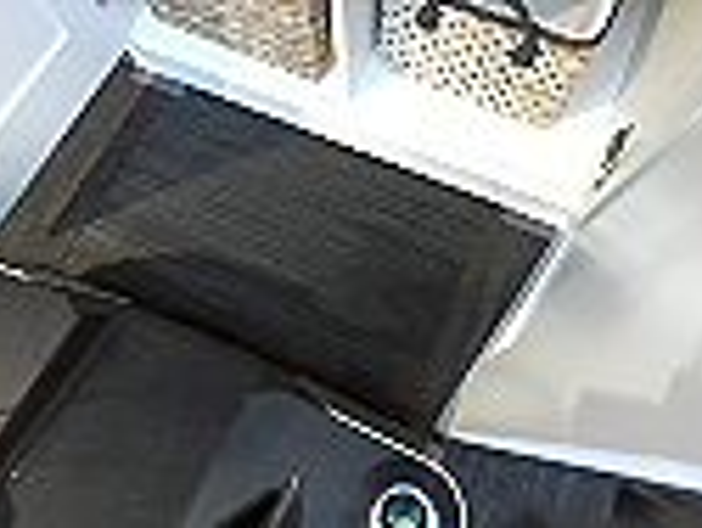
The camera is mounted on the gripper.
pixel [87, 227] or pixel [47, 367] in front: Pixel [47, 367].
pixel [19, 126] z-depth: 0.713 meters.
pixel [131, 182] distance to camera: 0.849 meters.
camera-to-pixel [58, 244] distance: 0.823 meters.
depth of pixel [530, 188]: 0.732 meters.
Euclidean pixel [58, 244]–pixel [47, 367]: 0.395 meters.
